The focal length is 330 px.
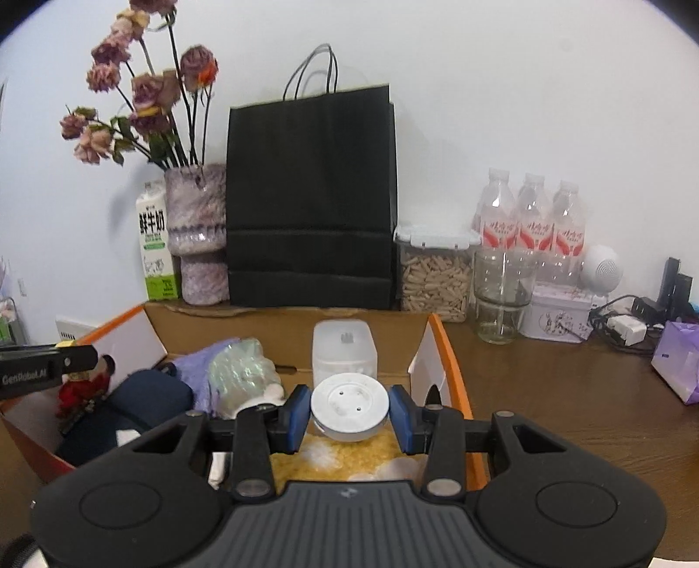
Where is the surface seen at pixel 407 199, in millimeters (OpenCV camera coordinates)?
(94, -190, 500)

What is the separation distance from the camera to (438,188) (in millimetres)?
482

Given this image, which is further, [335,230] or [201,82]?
[335,230]

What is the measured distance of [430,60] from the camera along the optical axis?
0.40 metres

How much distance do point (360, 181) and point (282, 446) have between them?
37.6 centimetres

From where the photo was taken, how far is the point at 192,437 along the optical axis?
0.07 m

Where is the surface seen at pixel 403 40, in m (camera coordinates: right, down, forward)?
(0.088, -0.455, 0.389)

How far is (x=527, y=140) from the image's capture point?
1.356 ft

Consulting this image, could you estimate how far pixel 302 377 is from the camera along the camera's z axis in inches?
12.75

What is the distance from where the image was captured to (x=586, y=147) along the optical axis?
0.39 m

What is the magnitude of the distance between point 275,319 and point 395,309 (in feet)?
0.66

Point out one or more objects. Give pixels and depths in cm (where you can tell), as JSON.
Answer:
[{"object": "white container", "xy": [344, 350], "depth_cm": 21.3}, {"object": "white round disc", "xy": [350, 407], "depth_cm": 12.7}, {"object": "black paper bag", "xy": [310, 201], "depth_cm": 42.6}, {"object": "purple packet", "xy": [679, 365]}, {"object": "yellow plush", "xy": [345, 459], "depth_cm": 15.7}, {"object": "glass jar", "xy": [503, 302]}]

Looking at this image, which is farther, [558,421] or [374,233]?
[374,233]

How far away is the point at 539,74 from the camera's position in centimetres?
35.7

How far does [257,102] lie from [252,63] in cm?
9.1

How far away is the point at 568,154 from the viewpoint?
0.40 meters

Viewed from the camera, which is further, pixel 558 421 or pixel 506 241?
pixel 506 241

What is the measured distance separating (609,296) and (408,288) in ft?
1.21
